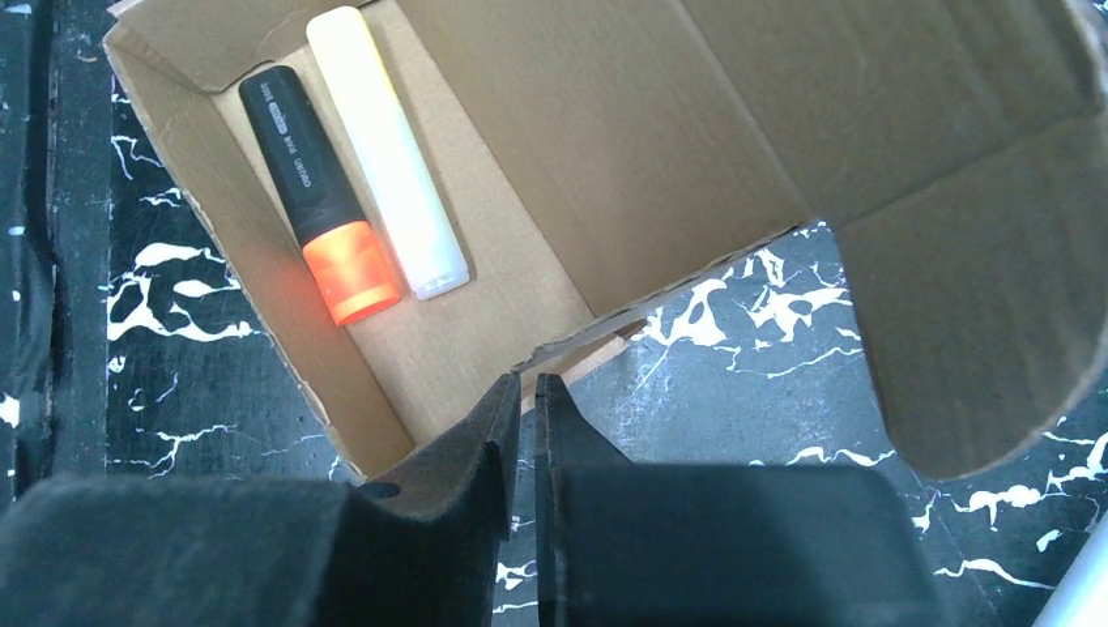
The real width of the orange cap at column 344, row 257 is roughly 0.025 metres.
